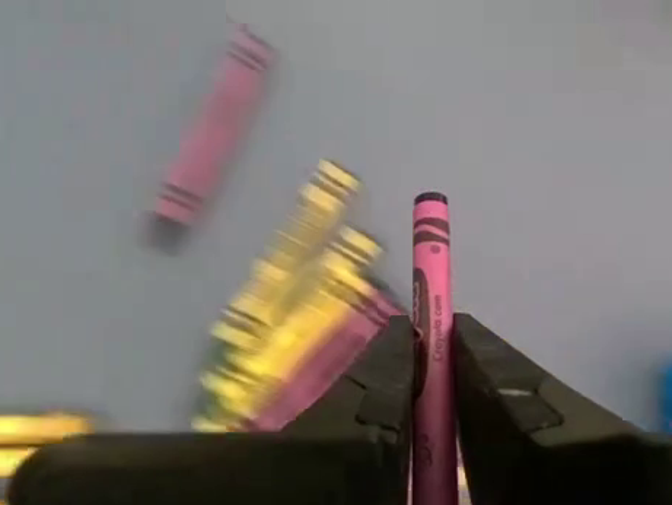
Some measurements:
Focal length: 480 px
How far must I translate sideways so my jaws align with the pink crayon located at (430, 305)? (Unit: mm) A rough figure will do. Tell me briefly.
Should be 2 millimetres left.
The pink crayon located at (430, 305) relative to the end effector axis, up/down, as seen from the wrist camera? (Unit: mm) A rough figure will do. Tell me briefly.
About 13 millimetres up.
